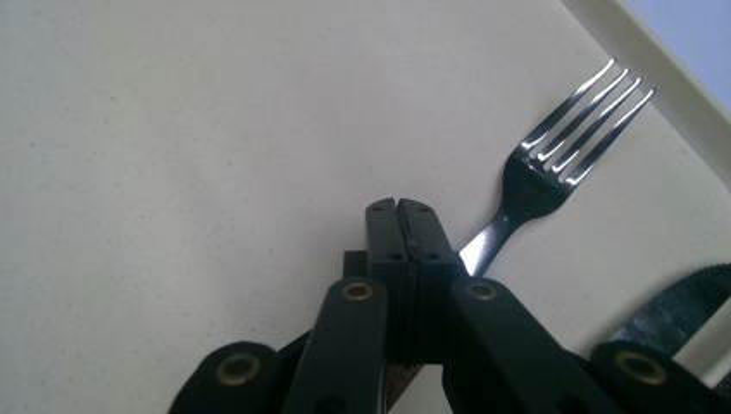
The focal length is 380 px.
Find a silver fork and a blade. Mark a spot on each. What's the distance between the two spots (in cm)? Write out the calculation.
Silver fork: pixel (537, 192), depth ≈ 12.8 cm
Blade: pixel (678, 311), depth ≈ 11.5 cm
Offset across the image ≈ 5.3 cm
Depth offset = 12.8 − 11.5 = 1.3 cm
Straight-line distance = √(offset across the image² + depth offset²) = √(5.3² + 1.3²) = 5.5 cm
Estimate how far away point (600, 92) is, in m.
0.148
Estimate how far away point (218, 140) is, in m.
0.118
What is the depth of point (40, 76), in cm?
11.7
